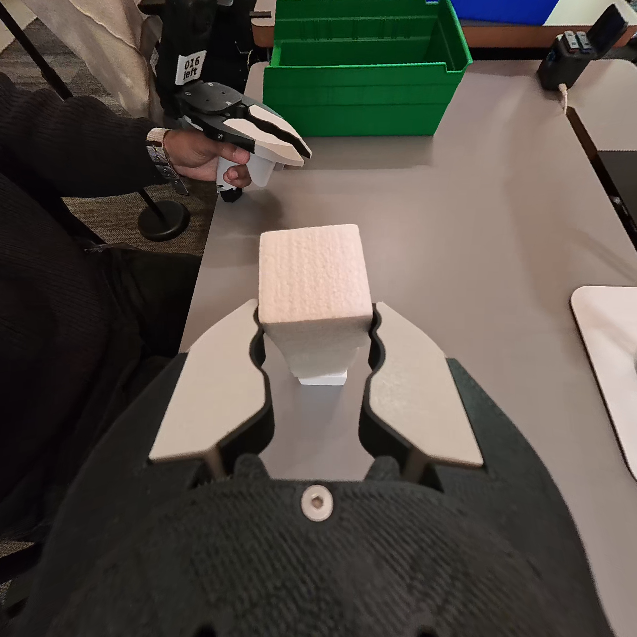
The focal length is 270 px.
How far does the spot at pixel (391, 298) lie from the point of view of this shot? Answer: about 33.5 cm
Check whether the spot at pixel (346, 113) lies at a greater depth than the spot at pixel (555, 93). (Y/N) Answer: N
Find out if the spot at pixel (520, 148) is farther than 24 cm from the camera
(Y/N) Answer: Y
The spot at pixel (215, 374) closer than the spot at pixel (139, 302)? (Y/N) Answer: Y
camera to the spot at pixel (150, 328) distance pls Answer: about 41.1 cm
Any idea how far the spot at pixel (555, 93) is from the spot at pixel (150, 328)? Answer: about 82.3 cm
